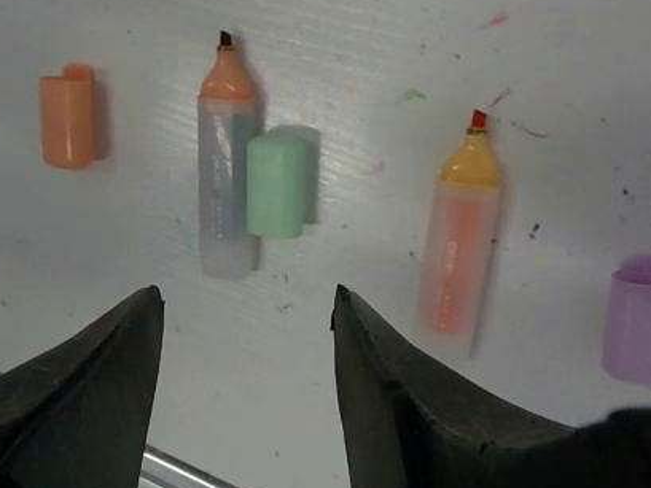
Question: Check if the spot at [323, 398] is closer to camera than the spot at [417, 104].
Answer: No.

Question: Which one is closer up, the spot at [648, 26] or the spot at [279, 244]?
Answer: The spot at [648, 26].

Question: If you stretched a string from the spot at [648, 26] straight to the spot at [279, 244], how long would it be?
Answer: 15.7 centimeters.

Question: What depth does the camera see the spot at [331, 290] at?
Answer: 27.4 centimeters.

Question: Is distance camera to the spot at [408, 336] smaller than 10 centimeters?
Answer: No.

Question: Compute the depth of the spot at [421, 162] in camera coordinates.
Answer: 24.6 centimeters.

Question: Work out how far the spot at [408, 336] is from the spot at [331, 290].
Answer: 3.8 centimeters.

